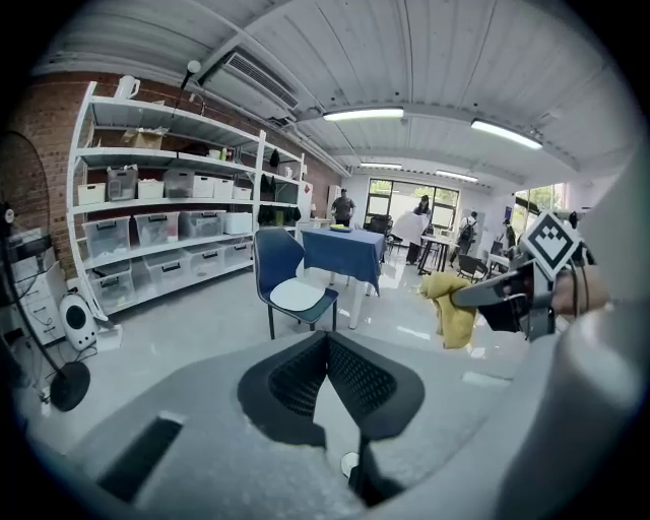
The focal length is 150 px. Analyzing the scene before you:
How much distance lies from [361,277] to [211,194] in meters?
1.661

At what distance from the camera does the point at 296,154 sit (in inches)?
125.93

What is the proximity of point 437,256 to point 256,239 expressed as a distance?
437.1 centimetres

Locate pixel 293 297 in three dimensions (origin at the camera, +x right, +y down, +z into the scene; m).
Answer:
(-0.193, 0.235, 0.879)

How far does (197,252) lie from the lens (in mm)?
1306

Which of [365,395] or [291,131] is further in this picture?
[291,131]

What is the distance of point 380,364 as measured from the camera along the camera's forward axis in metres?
0.062

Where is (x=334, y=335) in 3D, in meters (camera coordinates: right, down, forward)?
(0.006, 0.052, 0.096)

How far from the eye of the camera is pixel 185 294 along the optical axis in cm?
129.2

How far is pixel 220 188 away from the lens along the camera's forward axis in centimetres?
138.3

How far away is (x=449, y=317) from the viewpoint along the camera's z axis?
0.580 ft

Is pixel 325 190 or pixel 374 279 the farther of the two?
pixel 325 190

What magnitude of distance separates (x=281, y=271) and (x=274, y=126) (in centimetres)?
293.0

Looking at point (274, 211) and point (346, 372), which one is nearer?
point (346, 372)

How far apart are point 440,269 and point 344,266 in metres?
3.043

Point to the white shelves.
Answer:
(170, 155)

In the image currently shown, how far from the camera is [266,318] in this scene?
1.252 m

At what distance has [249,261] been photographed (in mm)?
2015
